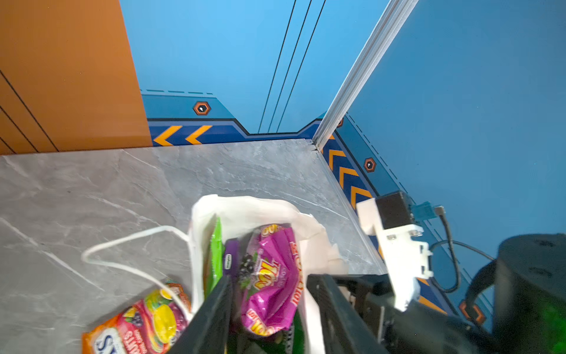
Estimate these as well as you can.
Measured along the approach axis, the fingertips are short of the purple packet near (x=269, y=300) by 100mm.
The horizontal offset in the image from the tool tip to the purple packet near (x=269, y=300) is 7mm left.
In my own camera frame, to point at the purple packet near (x=269, y=300) I have to go down.
